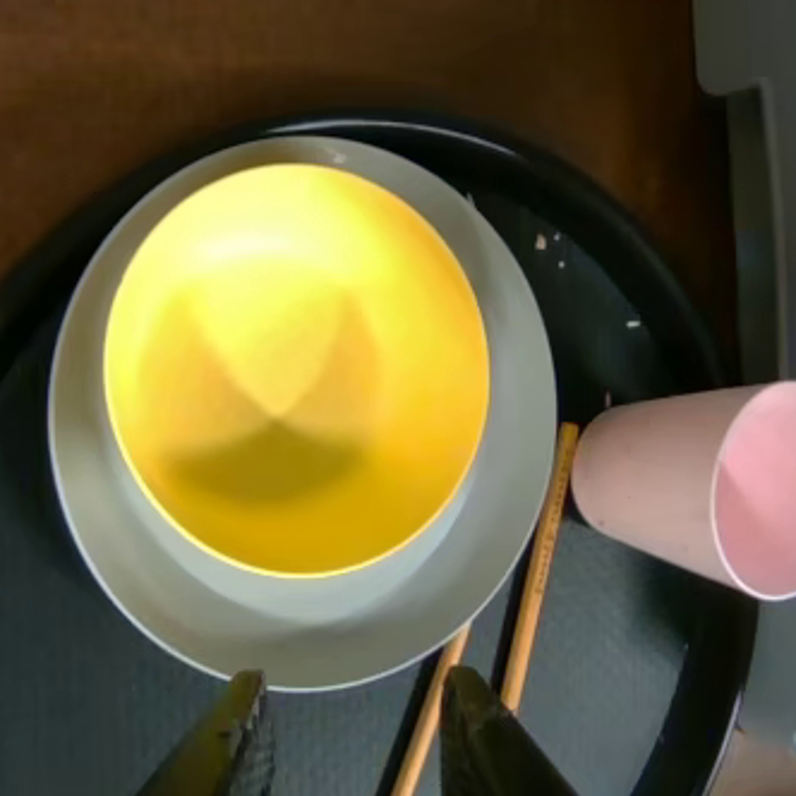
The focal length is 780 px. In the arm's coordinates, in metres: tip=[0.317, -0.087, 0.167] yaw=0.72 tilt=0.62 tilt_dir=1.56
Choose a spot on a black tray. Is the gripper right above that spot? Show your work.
Black tray: at (34, 706)
Spot straight below the gripper: (128, 532)
Error right in the image ≈ -0.028 m
Error up in the image ≈ -0.054 m
Image right, in the arm's axes = (cos(yaw), sin(yaw)) = (cos(0.72), sin(0.72)) = (0.752, 0.659)
Image up, in the arm's axes = (-sin(yaw), cos(yaw)) = (-0.659, 0.752)
Move = error right * image right + error up * image up = -0.028 * (0.752, 0.659) + (-0.054) * (-0.659, 0.752) = (0.015, -0.059) m
Target = tip + move = (0.317, -0.087) + (0.015, -0.059) = (0.332, -0.146) m
Length of the move = sqrt(0.015^2 + (-0.059)^2) = 0.061 m
Lined up (within 0.02 m)? 0.061 >= 0.02, so no
